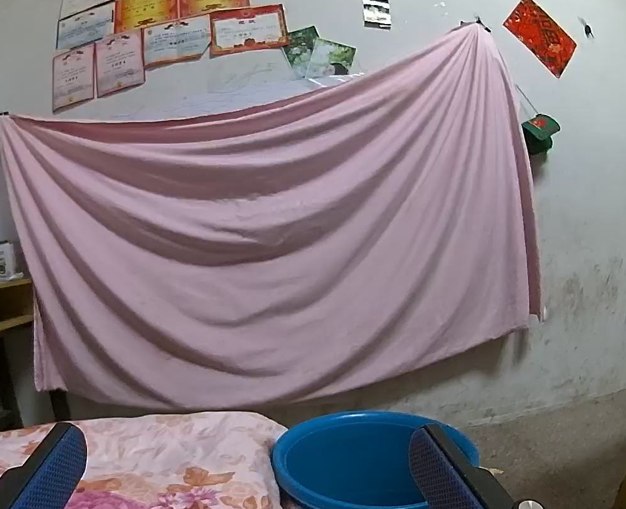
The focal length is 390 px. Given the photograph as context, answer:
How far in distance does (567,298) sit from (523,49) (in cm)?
102.7

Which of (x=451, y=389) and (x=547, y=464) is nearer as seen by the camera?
(x=547, y=464)

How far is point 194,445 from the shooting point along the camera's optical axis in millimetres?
406

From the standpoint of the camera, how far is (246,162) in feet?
3.915

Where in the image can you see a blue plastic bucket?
[367, 499]

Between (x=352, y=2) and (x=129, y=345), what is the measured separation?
4.878ft

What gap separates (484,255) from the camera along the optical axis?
4.023 feet

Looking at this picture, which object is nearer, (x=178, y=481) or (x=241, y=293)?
(x=178, y=481)

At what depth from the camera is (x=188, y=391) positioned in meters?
1.120

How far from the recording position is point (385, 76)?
4.079 feet

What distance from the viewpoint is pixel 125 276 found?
113.7 cm

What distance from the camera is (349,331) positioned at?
1.192 metres

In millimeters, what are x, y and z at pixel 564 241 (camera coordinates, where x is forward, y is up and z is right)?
(1327, 93, 1014)

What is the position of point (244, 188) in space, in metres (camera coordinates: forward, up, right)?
(1.207, 0.212, -0.211)

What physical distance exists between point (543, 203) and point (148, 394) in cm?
158.5

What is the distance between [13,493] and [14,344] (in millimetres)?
1624

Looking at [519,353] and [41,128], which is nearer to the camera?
[41,128]

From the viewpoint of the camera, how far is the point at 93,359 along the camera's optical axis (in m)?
1.098
